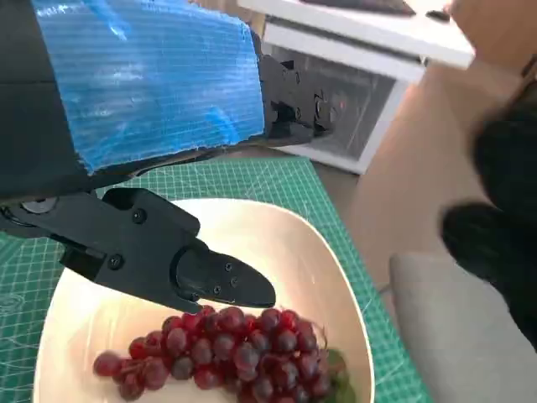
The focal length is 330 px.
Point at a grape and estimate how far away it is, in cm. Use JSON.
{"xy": [106, 364], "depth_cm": 24.6}
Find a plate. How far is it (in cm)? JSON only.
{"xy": [92, 318], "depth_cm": 26.1}
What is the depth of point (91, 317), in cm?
25.9
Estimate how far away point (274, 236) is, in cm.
35.2
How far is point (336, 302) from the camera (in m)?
0.290
